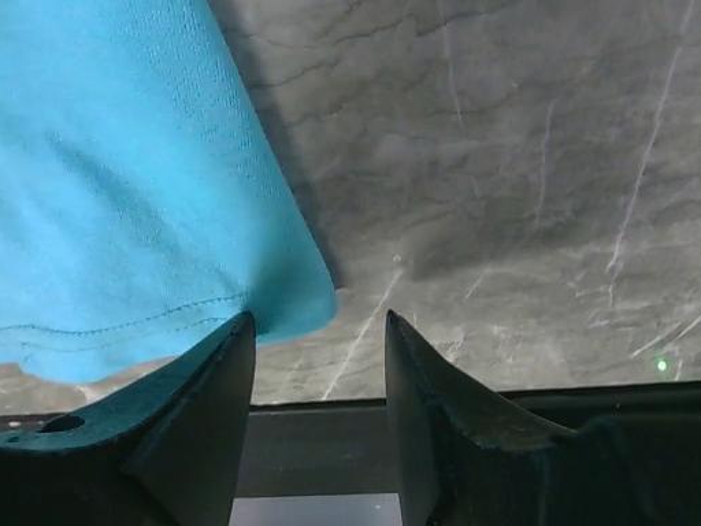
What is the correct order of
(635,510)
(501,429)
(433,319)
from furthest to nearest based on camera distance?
(433,319) > (501,429) > (635,510)

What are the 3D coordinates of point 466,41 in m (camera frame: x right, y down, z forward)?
(0.022, -0.041, 0.101)

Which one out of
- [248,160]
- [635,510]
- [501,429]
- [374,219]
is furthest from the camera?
[374,219]

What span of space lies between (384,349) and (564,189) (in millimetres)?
87

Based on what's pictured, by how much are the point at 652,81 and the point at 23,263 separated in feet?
0.528

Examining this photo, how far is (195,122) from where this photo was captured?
4.34 inches

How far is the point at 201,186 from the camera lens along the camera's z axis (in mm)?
123

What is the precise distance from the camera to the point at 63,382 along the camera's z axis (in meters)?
0.191

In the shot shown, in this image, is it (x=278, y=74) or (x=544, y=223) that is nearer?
(x=278, y=74)

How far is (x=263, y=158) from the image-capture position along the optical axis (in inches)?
4.68

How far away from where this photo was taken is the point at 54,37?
9.6cm

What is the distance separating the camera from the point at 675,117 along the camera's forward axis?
0.115 m

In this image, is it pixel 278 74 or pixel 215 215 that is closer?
pixel 278 74

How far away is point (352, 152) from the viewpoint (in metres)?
0.121

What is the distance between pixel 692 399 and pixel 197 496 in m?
0.213

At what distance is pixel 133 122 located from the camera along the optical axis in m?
0.110

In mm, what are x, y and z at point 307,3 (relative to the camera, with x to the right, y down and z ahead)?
(-8, -46, 95)

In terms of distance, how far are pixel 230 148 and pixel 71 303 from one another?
0.081 m

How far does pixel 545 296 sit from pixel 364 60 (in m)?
0.098

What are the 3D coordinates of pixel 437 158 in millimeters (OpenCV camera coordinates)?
(20, -24, 123)

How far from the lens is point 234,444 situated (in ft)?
0.399

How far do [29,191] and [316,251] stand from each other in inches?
2.82

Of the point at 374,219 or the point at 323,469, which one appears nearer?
the point at 374,219
